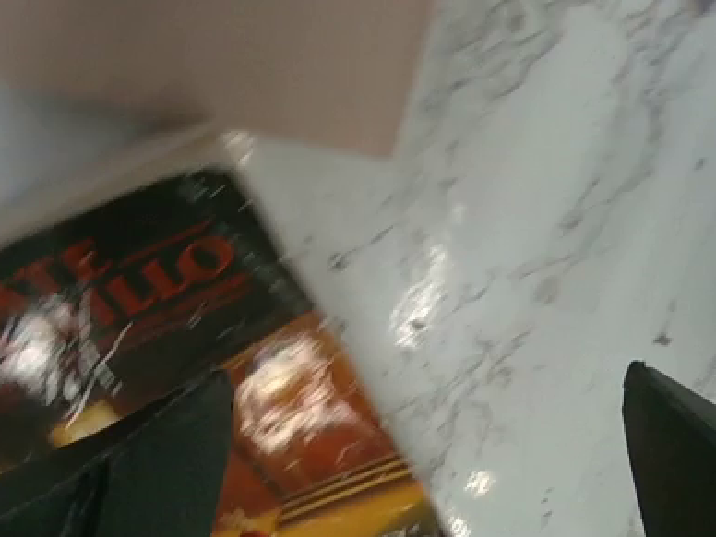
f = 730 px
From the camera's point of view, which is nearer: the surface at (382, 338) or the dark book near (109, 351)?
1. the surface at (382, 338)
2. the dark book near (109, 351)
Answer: 2
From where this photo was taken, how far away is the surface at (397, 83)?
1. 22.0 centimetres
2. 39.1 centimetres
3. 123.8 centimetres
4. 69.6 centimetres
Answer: 1
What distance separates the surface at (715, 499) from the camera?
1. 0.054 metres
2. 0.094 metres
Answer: 2
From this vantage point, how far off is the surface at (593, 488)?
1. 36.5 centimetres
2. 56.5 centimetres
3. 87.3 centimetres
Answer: 1
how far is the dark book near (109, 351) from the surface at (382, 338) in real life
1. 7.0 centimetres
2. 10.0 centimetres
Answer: 2
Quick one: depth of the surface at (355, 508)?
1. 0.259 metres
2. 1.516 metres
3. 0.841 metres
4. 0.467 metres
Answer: 1
